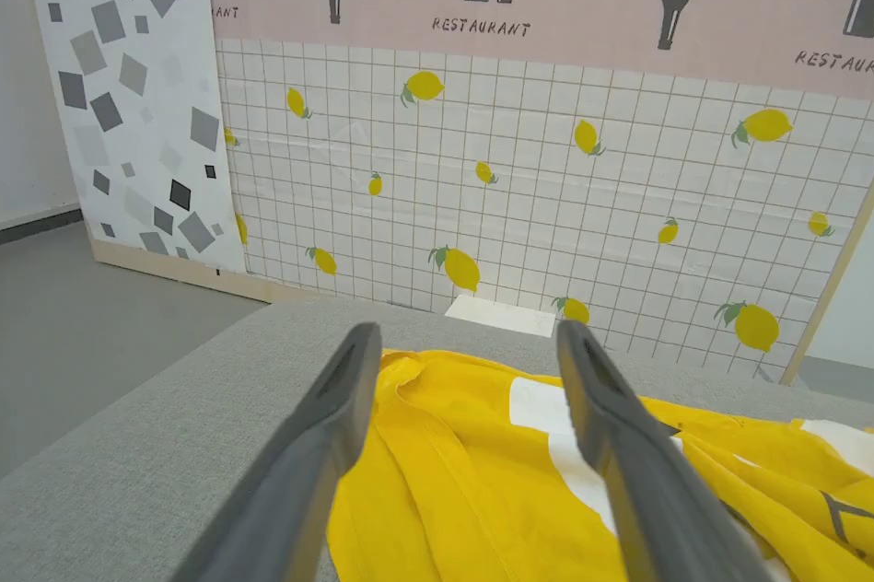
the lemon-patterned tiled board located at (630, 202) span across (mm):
451
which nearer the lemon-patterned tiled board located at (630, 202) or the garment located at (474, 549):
garment
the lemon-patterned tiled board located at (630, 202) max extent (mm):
1212
